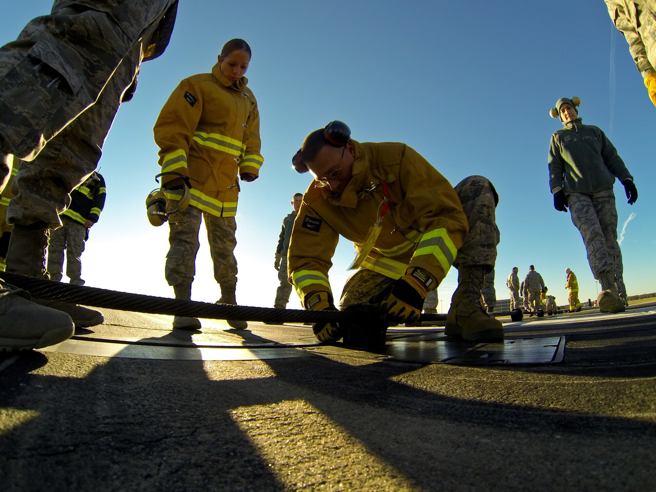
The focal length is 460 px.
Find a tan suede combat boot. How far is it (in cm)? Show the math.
Pixel: (35, 267)
Edges: (11, 231), (86, 326)
Size in the image = √((86 - 11)² + (326 - 231)²) = 121 px
True size ≈ 33.6 cm
Depth = focal length · true size / size in the image = 460 · 33.6 / 121 = 127.7 cm
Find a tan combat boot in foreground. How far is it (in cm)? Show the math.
Pixel: (471, 309)
Edges: (464, 266), (475, 339)
Size in the image = √((475 - 464)² + (339 - 266)²) = 74 px
True size ≈ 24.1 cm
Depth = focal length · true size / size in the image = 460 · 24.1 / 74 = 149.8 cm
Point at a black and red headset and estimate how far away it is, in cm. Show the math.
Pixel: (330, 136)
Edges: (293, 166), (347, 125)
Size in the image = √((347 - 293)² + (166 - 125)²) = 68 px
True size ≈ 23.0 cm
Depth = focal length · true size / size in the image = 460 · 23.0 / 68 = 155.6 cm
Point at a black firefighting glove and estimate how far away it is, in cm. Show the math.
Pixel: (404, 296)
Edges: (387, 318), (427, 273)
Size in the image = √((427 - 387)² + (318 - 273)²) = 60 px
True size ≈ 16.6 cm
Depth = focal length · true size / size in the image = 460 · 16.6 / 60 = 127.3 cm
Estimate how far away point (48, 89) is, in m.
0.923
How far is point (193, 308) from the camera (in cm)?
107.5
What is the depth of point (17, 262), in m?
1.247
